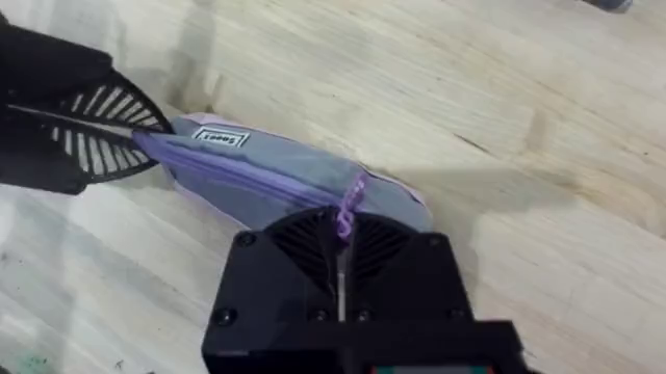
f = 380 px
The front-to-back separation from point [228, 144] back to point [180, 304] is 0.084 metres.
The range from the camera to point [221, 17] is 0.339 metres.
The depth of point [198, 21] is 0.342 metres.
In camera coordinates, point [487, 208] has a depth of 0.302 metres.
